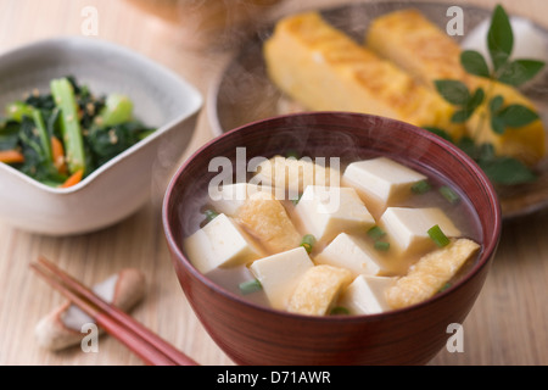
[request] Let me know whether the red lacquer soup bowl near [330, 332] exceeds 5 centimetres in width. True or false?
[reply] true
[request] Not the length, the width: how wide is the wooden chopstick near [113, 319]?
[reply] Roughly 0.9 centimetres.
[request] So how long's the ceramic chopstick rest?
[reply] My estimate is 4.7 centimetres.
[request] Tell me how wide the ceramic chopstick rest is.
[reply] 1.6 centimetres or so.
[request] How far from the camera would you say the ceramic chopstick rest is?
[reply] 41.1 centimetres.
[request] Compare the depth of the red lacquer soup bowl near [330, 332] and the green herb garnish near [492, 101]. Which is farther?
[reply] The green herb garnish, I'd say.
